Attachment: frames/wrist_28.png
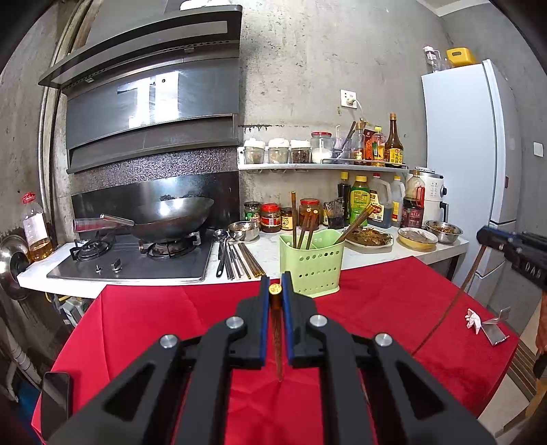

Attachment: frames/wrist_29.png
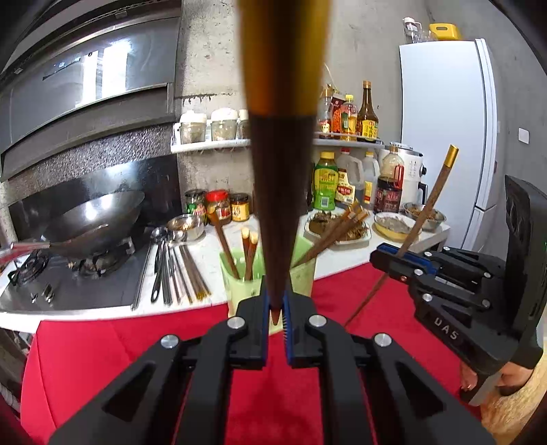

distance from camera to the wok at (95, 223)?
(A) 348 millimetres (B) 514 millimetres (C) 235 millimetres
B
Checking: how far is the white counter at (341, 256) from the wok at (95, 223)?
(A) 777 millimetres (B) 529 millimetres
A
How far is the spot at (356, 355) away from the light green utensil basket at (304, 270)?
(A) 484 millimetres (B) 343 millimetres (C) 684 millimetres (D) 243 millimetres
D
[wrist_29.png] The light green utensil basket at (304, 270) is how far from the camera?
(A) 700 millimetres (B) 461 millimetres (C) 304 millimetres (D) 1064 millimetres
C
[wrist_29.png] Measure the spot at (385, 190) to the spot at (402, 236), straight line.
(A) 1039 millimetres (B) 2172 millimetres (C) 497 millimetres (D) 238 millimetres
D
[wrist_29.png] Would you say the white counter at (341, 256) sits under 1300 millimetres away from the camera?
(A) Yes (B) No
A
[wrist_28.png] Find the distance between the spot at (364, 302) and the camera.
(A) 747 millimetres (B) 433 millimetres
B
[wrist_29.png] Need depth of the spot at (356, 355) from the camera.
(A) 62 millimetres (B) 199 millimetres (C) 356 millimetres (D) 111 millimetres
A
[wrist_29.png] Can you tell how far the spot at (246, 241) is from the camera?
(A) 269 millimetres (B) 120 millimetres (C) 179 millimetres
C
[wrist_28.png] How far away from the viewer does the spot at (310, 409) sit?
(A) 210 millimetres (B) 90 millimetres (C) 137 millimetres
A
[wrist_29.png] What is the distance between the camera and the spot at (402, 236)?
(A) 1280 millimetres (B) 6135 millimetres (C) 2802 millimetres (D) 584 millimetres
D
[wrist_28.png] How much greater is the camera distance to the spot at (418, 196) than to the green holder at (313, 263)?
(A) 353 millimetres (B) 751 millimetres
A
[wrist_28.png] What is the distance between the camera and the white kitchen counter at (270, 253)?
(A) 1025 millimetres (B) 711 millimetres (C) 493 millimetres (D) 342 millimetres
B
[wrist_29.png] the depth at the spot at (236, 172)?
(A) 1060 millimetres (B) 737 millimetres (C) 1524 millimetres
B
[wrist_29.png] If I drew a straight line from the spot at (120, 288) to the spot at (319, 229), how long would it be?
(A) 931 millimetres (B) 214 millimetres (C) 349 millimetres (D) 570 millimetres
D
